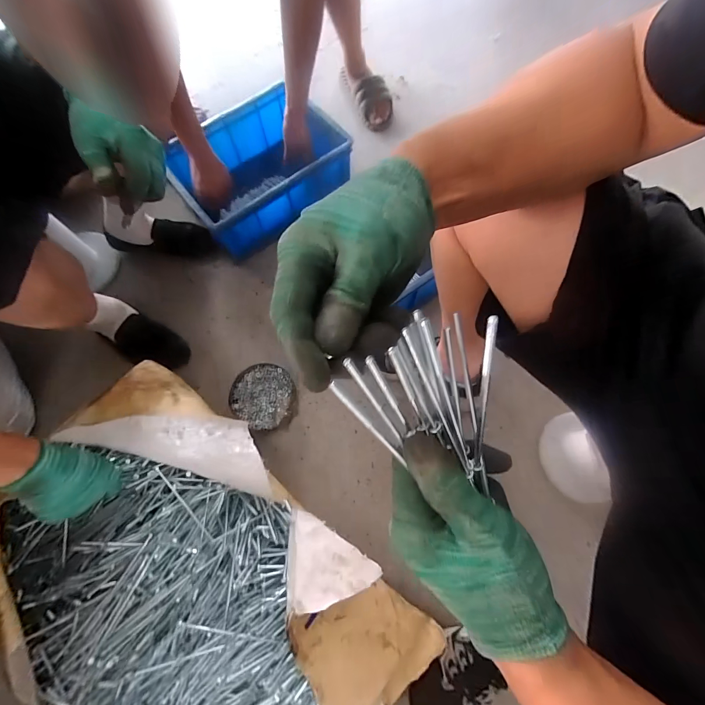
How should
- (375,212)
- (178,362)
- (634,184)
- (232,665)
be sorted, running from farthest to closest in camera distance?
(178,362) > (232,665) > (634,184) > (375,212)

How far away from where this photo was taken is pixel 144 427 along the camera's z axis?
0.586 metres

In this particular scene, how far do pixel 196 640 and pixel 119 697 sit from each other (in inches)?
4.37

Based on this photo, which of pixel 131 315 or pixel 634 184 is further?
pixel 131 315

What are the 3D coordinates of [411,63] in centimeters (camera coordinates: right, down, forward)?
(21.5, -105.8, 124.7)

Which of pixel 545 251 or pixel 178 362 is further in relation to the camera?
pixel 178 362

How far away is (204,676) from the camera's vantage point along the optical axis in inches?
19.59

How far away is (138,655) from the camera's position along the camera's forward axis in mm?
489

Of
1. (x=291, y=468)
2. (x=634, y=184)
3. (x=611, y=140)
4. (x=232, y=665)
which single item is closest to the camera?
(x=611, y=140)

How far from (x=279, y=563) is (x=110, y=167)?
0.602 m

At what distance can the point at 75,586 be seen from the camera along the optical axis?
1.776ft

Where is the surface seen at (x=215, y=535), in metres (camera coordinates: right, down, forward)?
(-0.228, 0.305, 0.565)

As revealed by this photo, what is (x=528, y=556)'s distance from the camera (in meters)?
0.183

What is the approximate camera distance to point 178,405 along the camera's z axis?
2.142 feet

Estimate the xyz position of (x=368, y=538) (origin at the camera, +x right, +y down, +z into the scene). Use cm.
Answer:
(3.1, 35.4, 64.8)

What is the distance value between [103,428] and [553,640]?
0.676 meters

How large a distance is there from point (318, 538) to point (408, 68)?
1534mm

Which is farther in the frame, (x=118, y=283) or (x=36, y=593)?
(x=118, y=283)

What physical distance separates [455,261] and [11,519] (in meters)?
0.808

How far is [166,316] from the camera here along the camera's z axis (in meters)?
0.812

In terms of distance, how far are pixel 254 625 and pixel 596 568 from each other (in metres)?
0.475

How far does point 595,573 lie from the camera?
0.387 meters

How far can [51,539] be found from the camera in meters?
0.584
